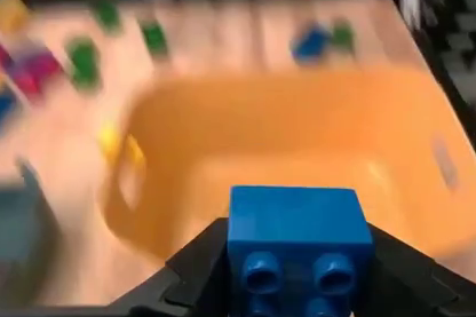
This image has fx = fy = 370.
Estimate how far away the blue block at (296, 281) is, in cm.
8.5
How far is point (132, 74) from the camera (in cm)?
54.1
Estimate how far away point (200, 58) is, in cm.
56.1
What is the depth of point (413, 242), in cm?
34.0
